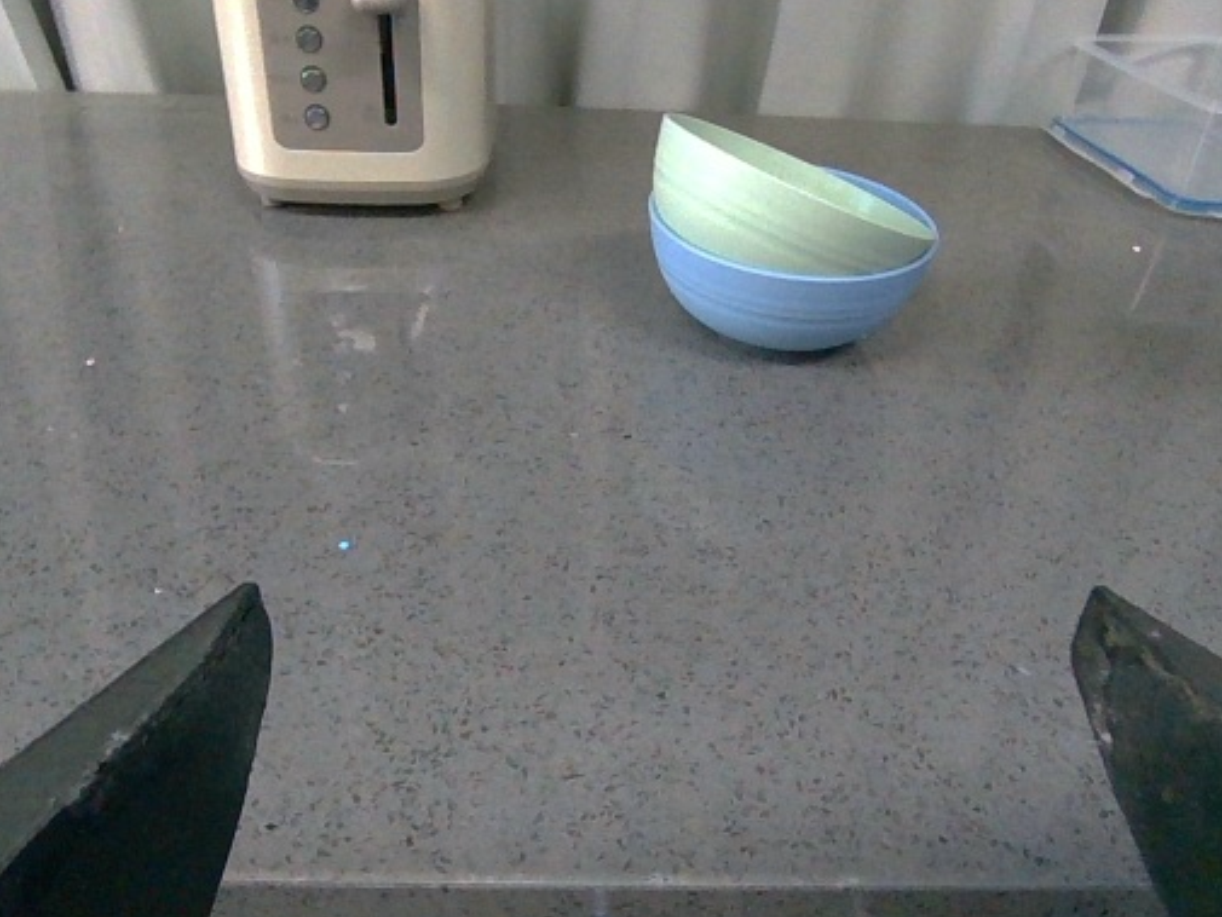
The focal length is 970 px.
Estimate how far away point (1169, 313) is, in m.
0.515
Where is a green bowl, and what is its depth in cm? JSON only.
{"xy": [744, 199], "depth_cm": 39.6}
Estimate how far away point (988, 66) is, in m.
0.782
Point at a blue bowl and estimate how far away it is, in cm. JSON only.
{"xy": [770, 308], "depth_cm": 41.3}
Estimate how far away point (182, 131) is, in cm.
71.9
